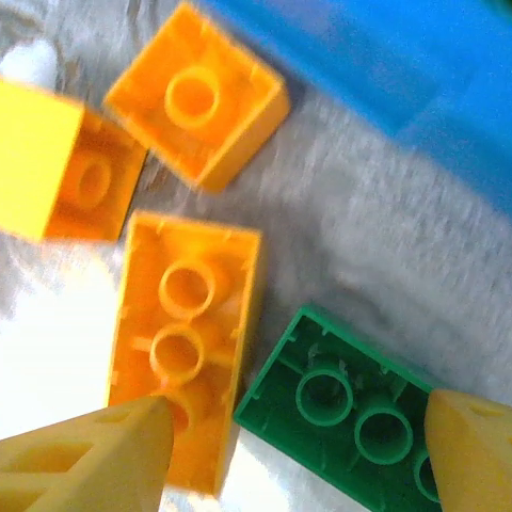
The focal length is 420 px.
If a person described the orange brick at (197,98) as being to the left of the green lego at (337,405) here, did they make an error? No
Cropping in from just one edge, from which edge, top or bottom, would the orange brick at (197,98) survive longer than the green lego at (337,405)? Bottom
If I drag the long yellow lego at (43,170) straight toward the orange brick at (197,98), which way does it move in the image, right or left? Right
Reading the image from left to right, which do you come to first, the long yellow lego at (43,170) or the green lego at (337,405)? The long yellow lego
